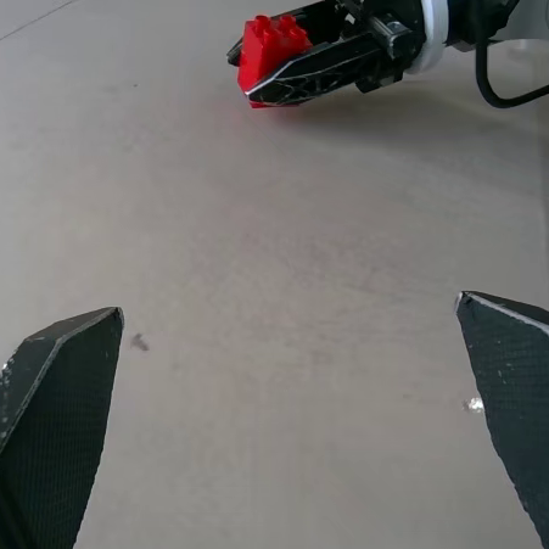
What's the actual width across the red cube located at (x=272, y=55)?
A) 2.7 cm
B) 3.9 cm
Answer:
B)
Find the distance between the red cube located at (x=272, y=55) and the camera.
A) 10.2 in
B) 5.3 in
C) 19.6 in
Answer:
A)
